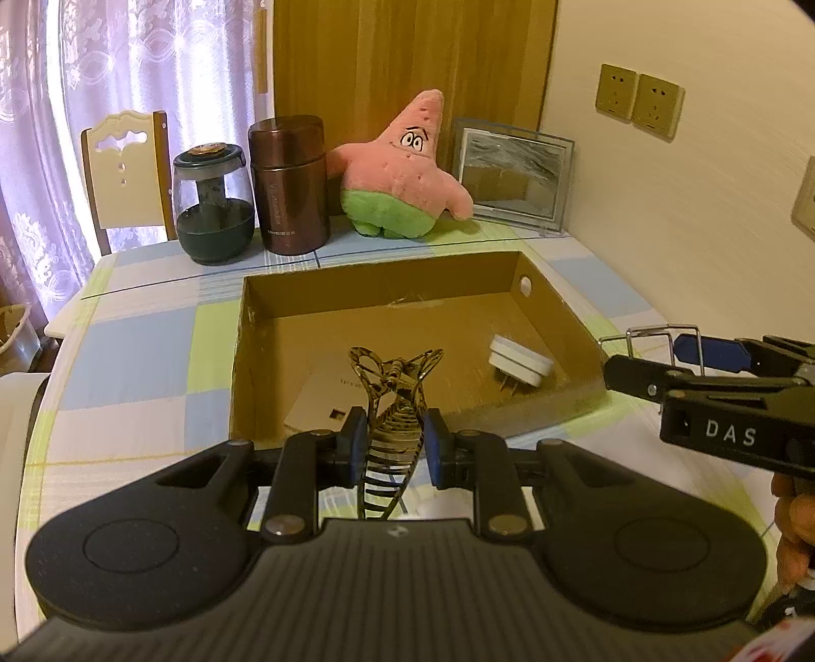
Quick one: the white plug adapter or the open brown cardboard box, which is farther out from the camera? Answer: the open brown cardboard box
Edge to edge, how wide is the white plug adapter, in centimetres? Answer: 3.0 cm
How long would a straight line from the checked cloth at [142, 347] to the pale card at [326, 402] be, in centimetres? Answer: 24.2 cm
